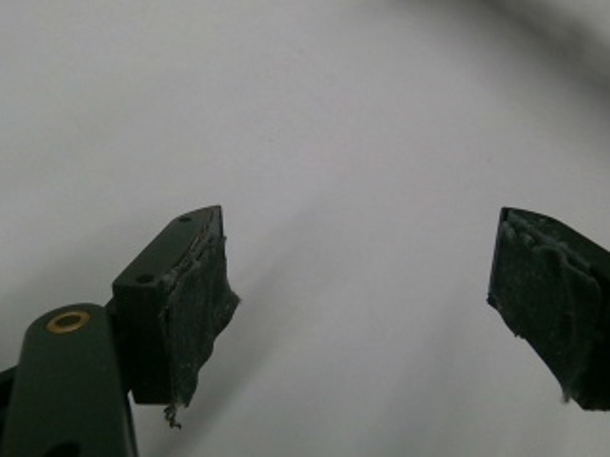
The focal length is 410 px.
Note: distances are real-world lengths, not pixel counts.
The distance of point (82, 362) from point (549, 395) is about 16.1 centimeters.
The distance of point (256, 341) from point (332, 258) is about 4.3 centimeters.
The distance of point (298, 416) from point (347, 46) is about 18.2 centimeters.
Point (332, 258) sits 15.6 centimeters from the camera.
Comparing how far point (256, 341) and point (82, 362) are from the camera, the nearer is point (82, 362).
